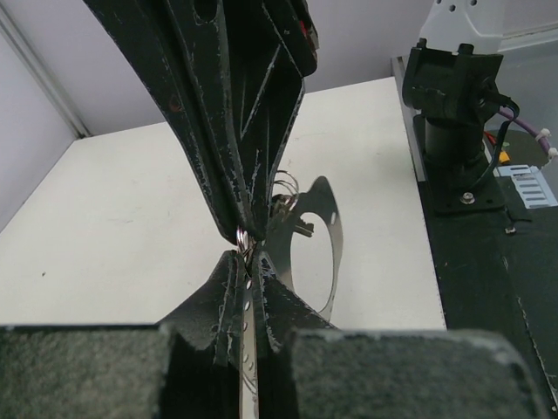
**Question:** If I'm looking through this camera, how far away is the point at (446, 62)? (in cm)
**Answer:** 38.1 centimetres

**Question:** Quick one: depth of the point at (473, 85)? (in cm)
**Answer:** 38.0 centimetres

**Question:** Is the point at (442, 172) or is the point at (178, 49) the farther one from the camera?
**Answer:** the point at (442, 172)

**Question:** Does the point at (340, 204) lie beyond 72 centimetres of the camera? Answer yes or no.
**Answer:** no

